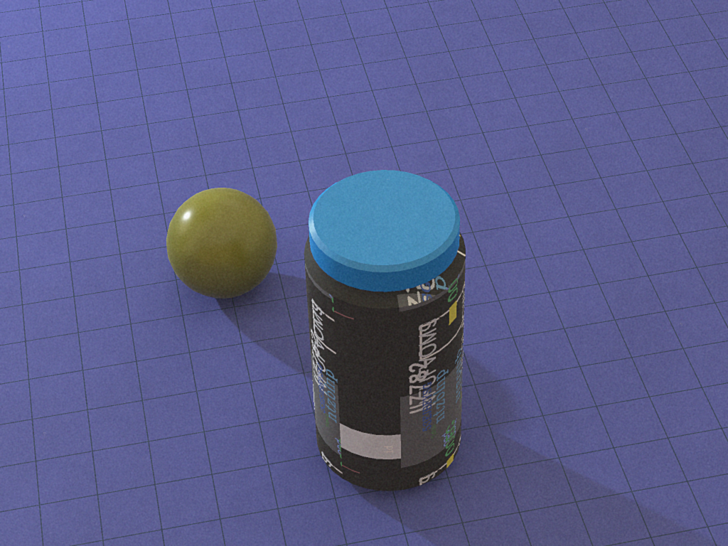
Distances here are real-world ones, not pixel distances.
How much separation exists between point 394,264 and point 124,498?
0.632 feet

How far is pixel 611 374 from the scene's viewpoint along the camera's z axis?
2.680 feet

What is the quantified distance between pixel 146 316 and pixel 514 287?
7.53 inches

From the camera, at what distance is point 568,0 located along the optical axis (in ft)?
3.434

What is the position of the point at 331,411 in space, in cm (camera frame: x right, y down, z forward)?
(-1.4, 6.2, 73.8)

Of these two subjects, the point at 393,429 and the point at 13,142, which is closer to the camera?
the point at 393,429

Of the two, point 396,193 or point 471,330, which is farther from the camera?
point 471,330

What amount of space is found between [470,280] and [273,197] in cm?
12.7

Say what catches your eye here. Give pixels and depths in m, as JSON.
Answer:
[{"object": "jar", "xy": [386, 328], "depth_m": 0.685}]

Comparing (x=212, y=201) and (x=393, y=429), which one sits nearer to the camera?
(x=393, y=429)

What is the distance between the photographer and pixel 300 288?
0.866 meters

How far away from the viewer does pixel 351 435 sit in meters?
0.739

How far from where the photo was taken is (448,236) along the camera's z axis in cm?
67.8

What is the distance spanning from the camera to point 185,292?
865 millimetres

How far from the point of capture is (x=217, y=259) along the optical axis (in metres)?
0.823

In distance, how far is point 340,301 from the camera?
682mm

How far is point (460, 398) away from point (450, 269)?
3.47 inches

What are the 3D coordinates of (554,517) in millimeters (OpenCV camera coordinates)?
(87, 111, 755)
